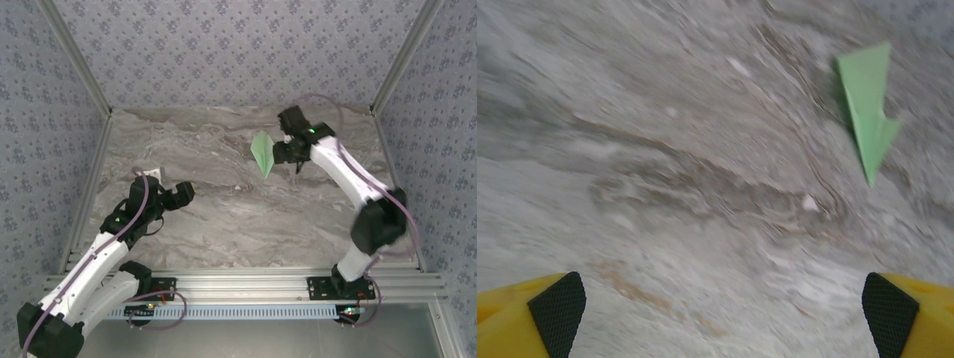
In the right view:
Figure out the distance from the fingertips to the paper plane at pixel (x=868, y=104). About 38.1 centimeters straight-line.
